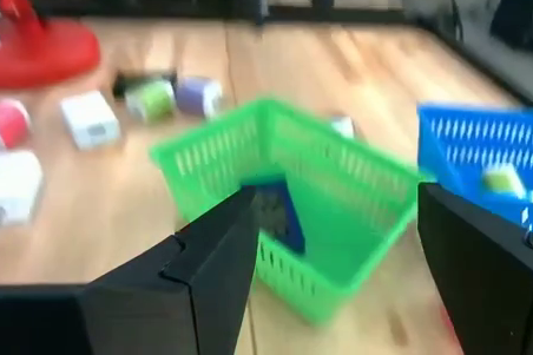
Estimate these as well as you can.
[request] Is the gripper lined up with the green tray at 353,188 to within 30 mm?
[reply] No
[request] how far ahead of the gripper tips is the green tray at 353,188 along its axis
Use millimeters.
[reply] 147 mm forward.
